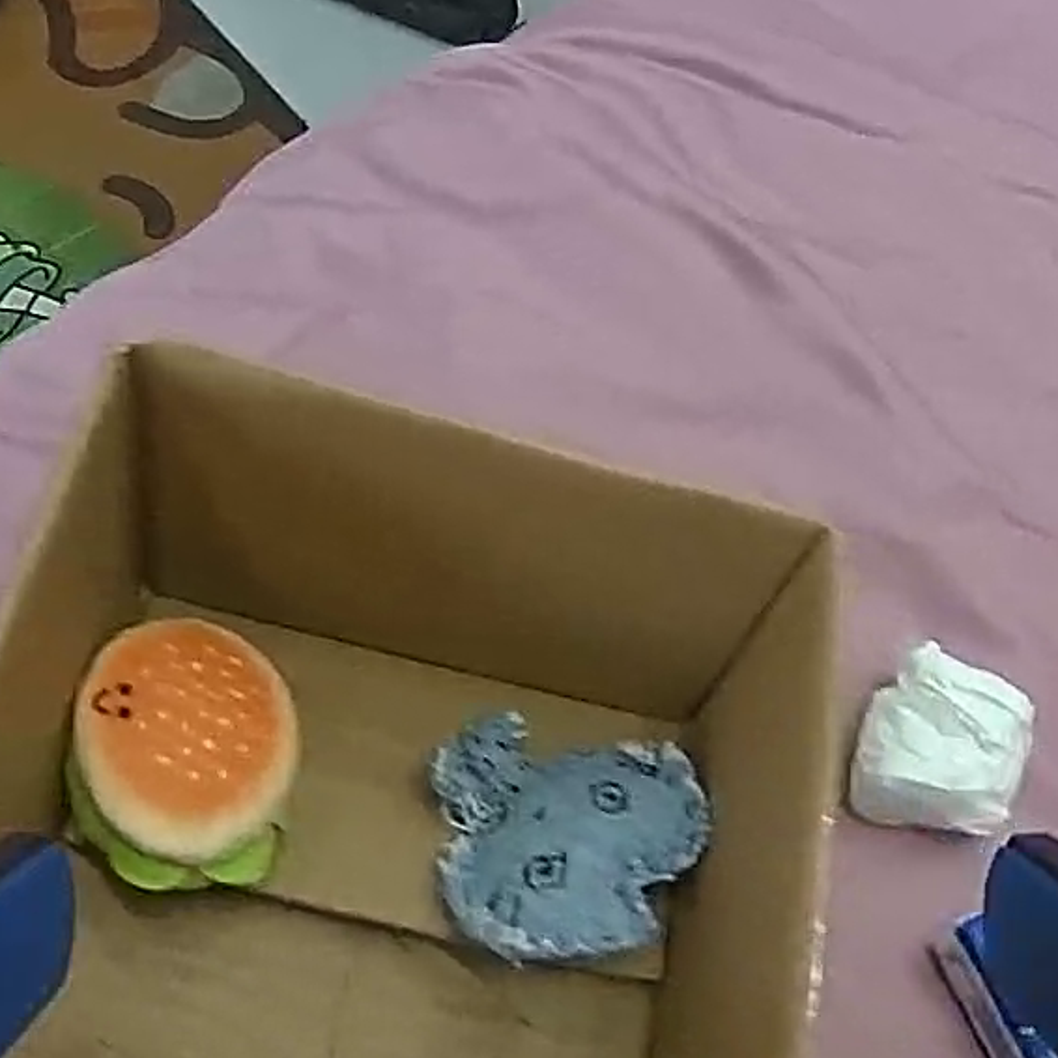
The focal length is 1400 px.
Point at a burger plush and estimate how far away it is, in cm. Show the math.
Location: (182, 765)
Opposite edges: (71, 754), (298, 754)
Apparent span = 298 − 71 = 227 px
True span ≈ 4.8 cm
Distance from the camera = focal length × true span / apparent span = 1400 × 4.8 / 227 = 29.6 cm
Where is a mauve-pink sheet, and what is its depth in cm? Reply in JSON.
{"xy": [888, 215], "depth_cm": 46.8}
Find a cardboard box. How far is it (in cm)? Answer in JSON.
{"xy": [296, 1043], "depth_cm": 28.7}
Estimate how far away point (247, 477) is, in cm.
29.5
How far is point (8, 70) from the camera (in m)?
1.041
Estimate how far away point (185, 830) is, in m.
0.273
